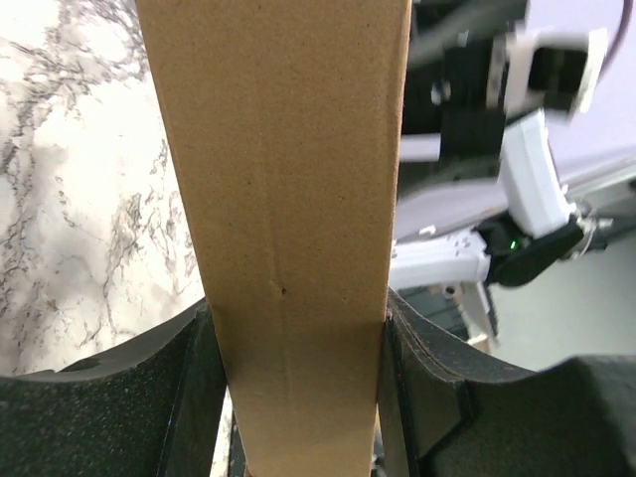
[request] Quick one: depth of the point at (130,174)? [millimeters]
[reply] 398mm
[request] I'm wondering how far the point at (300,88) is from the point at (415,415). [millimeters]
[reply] 70mm
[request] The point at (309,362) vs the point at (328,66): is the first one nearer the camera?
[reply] No
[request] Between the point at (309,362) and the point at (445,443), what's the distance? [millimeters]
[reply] 58mm
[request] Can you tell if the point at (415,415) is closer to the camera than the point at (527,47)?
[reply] Yes
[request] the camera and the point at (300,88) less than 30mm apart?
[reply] No
